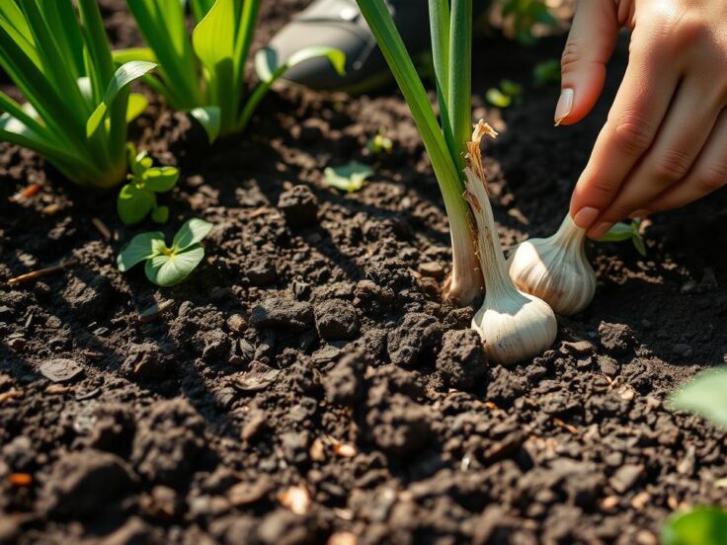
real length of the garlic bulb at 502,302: 0.126 metres
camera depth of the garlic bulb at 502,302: 0.626 metres
